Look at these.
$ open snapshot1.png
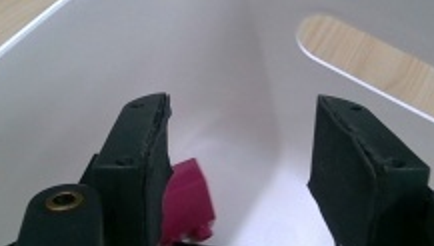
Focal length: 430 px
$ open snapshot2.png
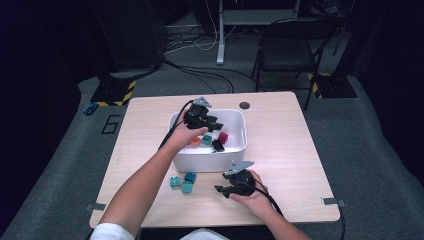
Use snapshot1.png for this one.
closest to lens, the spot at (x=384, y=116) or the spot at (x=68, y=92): spot at (x=68, y=92)
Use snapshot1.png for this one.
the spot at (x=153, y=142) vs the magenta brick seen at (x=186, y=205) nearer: spot at (x=153, y=142)
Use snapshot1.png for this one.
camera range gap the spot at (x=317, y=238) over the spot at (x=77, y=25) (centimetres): 11.5
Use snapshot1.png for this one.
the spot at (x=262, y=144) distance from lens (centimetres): 24.4
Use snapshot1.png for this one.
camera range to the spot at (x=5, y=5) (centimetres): 30.4
